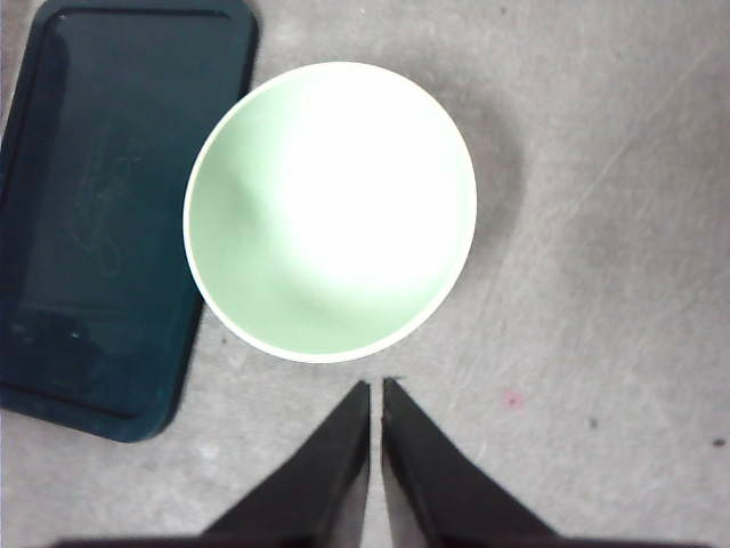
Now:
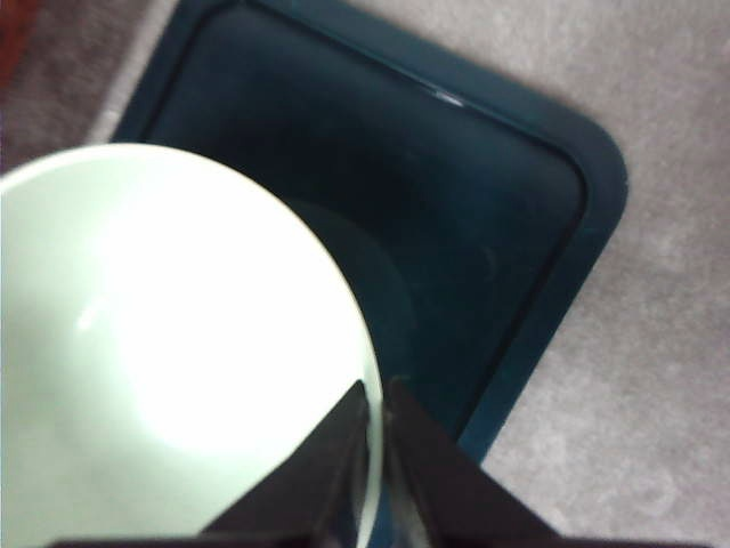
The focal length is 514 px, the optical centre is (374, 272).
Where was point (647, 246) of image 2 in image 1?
[277, 41]
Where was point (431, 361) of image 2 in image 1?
[190, 133]
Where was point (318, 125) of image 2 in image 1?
[113, 49]
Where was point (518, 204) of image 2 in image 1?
[211, 45]
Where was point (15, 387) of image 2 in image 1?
out of view
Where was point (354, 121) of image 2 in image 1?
[129, 41]
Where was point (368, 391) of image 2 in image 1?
moved
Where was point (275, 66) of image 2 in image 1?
[89, 33]
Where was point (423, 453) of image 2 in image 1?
on the gripper
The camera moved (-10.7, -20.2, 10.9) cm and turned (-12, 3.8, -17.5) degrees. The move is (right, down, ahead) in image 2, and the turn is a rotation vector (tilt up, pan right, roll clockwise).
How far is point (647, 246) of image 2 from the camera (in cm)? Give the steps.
In image 1: (277, 41)
Lens distortion: small
Without the rotation = (277, 41) rotated by (12, -3.8, 17.5) degrees = (329, -135)
Parallax in y = -135 - 246 = -381 px
Pixels from centre = -135 - 272 = -407 px
Depth = (focal length * move down - pixels from centre * move ahead) / parallax = (514 * (-20.2) - (-407) * 10.9) / (-381) = (-10382.8 - (-4436.3)) / (-381) = -5946.5 / (-381) = 15.6 cm
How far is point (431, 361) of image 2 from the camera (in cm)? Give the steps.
In image 1: (190, 133)
Lens distortion: small
Without the rotation = (190, 133) rotated by (12, -3.8, 17.5) degrees = (206, -58)
Parallax in y = -58 - 361 = -419 px
Pixels from centre = -58 - 272 = -330 px
Depth = (focal length * move down - pixels from centre * move ahead) / parallax = (514 * (-20.2) - (-330) * 10.9) / (-419) = (-10382.8 - (-3597)) / (-419) = -6785.8 / (-419) = 16.2 cm
